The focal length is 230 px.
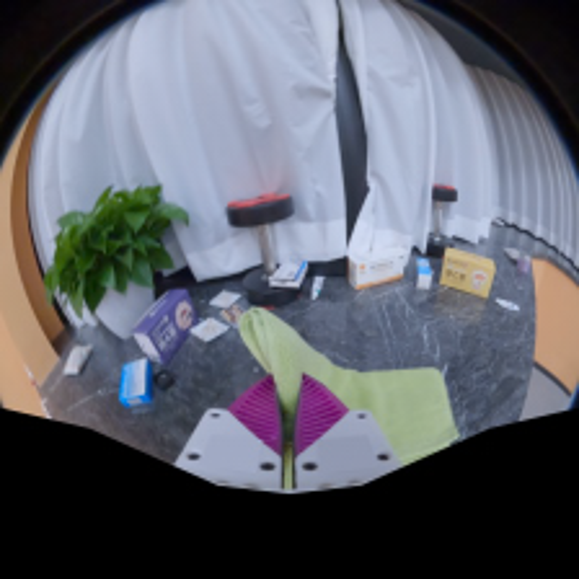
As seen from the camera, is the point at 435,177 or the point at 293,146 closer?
the point at 293,146

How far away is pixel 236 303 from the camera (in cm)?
61.1

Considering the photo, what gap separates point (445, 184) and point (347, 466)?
93.7 centimetres

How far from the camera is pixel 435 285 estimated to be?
1.821 feet

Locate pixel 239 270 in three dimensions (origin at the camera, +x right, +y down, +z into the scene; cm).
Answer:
(-15.6, -5.7, 68.5)

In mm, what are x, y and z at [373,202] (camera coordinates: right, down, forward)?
(232, -238, 566)

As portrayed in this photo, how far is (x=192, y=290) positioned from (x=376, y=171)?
671mm

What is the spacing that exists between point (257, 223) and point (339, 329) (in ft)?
0.95

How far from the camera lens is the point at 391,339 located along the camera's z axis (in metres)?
0.42

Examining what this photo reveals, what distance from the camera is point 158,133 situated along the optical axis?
357 millimetres

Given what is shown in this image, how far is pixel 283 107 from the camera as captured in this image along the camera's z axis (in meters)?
0.36

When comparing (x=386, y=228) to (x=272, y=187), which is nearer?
(x=272, y=187)

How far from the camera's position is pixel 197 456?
65 mm

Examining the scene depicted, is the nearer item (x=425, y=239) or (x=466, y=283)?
(x=466, y=283)

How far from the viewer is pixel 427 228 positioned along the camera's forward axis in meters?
0.67

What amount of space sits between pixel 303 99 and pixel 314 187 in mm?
234

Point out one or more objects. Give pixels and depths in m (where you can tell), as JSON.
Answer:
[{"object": "dark marble-like table", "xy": [389, 324], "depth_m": 0.463}, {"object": "green potted plant", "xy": [109, 246], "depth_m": 0.338}, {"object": "pale yellow-green towel", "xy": [383, 396]}, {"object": "brown box", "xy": [469, 272], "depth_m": 0.477}, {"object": "tissue box", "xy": [378, 267], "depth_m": 0.585}]

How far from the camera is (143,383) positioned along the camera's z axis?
0.35 metres
